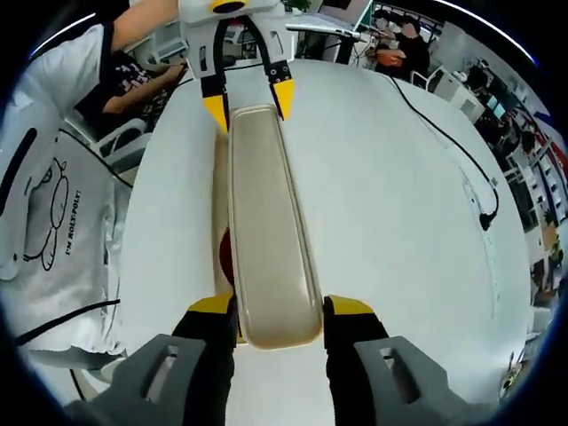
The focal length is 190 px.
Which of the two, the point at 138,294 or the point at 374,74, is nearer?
the point at 138,294

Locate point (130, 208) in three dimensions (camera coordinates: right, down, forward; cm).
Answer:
(-18.9, -0.5, 17.9)

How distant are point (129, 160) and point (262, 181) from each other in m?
0.414

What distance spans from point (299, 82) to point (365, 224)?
312 mm

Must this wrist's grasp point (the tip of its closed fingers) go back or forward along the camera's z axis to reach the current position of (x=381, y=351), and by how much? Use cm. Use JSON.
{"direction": "back", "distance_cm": 8.1}

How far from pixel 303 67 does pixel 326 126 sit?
0.255 meters

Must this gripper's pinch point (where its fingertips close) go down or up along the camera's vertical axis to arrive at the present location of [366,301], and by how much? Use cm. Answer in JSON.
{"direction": "down", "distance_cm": 3.3}

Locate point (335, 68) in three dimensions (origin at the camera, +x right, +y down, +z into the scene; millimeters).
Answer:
(150, -392, 383)

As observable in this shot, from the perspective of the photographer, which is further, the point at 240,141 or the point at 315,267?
the point at 240,141

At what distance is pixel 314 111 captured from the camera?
27.2cm

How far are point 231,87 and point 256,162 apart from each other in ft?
0.827

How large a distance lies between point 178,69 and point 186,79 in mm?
457

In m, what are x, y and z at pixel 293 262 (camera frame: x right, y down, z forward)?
(0.008, 0.035, 0.126)

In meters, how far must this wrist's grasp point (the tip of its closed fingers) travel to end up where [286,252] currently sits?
0.028

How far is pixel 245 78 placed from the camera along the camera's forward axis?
31.7 cm

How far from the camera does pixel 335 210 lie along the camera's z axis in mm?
195

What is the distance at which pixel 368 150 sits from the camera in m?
0.242

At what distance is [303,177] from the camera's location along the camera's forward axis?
8.31 inches

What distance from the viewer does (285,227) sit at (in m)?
0.137

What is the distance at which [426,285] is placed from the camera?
0.161 meters

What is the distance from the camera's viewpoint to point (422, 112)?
13.60 inches

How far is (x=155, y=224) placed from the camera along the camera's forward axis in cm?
17.4

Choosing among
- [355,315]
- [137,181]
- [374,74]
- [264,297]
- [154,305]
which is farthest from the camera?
[374,74]

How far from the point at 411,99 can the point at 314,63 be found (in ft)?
0.976

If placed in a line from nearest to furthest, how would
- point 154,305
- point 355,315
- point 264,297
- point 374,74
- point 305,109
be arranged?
1. point 355,315
2. point 264,297
3. point 154,305
4. point 305,109
5. point 374,74

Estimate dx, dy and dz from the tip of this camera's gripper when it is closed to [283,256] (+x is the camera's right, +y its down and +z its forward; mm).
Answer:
(-10, -25, 0)

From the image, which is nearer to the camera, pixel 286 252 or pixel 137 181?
pixel 286 252
